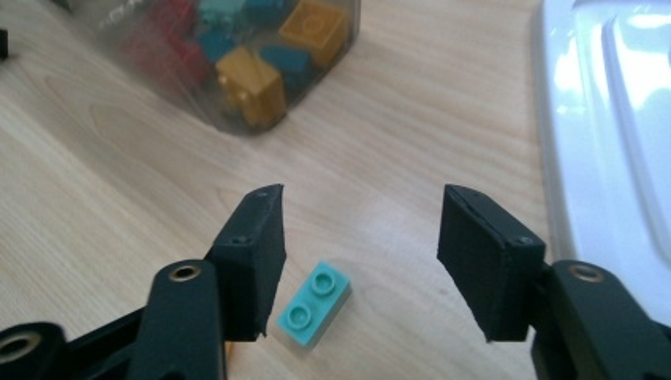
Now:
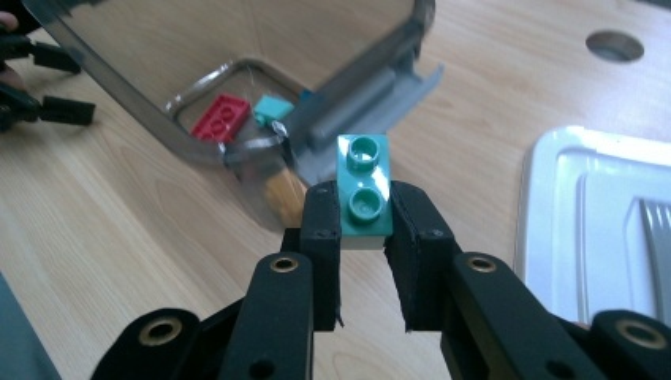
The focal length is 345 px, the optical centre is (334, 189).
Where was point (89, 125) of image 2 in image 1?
[5, 60]
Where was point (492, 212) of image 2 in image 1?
[503, 80]
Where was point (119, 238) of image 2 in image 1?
[46, 173]
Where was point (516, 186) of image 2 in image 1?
[527, 49]
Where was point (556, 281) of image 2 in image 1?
[595, 137]
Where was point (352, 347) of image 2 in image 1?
[348, 251]
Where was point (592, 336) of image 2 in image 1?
on the gripper
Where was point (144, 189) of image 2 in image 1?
[76, 116]
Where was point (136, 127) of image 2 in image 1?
[63, 54]
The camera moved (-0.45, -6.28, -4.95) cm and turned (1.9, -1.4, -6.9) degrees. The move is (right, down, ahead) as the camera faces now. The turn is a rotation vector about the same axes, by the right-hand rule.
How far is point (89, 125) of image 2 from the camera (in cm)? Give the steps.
In image 1: (5, 60)
Lens distortion: small
With the camera's turn undone = (5, 60) rotated by (-1.9, 1.4, 6.9) degrees = (41, 39)
Disparity in y = 39 - 125 = -86 px
Pixels from centre = 39 - 189 = -150 px
Depth = (focal length × move down - pixels from centre × move ahead) / disparity = (345 × (-6.28) - (-150) × (-4.95)) / (-86) = (-2166.6 - 742.5) / (-86) = -2909.1 / (-86) = 33.8 cm
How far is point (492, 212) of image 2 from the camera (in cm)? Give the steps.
In image 1: (503, 80)
Lens distortion: small
With the camera's turn undone = (503, 80) rotated by (-1.9, 1.4, 6.9) degrees = (523, 113)
Disparity in y = 113 - 212 = -99 px
Pixels from centre = 113 - 189 = -76 px
Depth = (focal length × move down - pixels from centre × move ahead) / disparity = (345 × (-6.28) - (-76) × (-4.95)) / (-99) = (-2166.6 - 376.2) / (-99) = -2542.8 / (-99) = 25.7 cm
